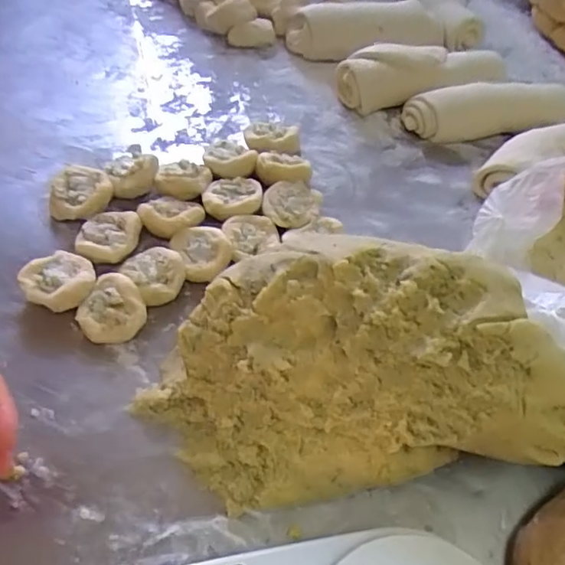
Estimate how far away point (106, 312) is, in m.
0.408
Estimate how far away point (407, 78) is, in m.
0.587
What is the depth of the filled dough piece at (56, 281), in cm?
42.8
